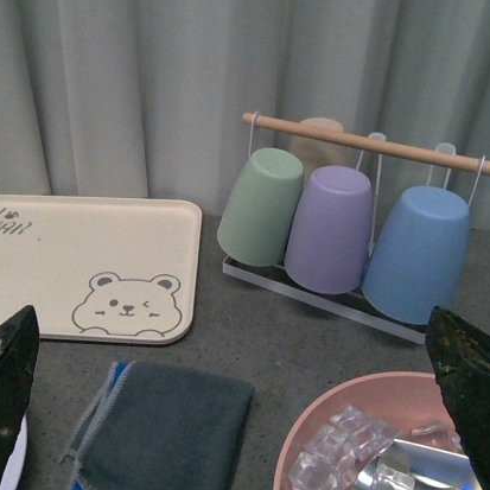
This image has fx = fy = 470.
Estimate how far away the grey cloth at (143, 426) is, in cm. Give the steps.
Actual size ≈ 13.5 cm
Edge pixels: (77, 426), (242, 426)
Size in the image = 242 − 77 = 165 px
Depth = focal length × actual size / size in the image = 470 × 13.5 / 165 = 38.5 cm
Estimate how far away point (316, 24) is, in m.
0.563
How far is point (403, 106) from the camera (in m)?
0.617
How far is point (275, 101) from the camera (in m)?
0.615
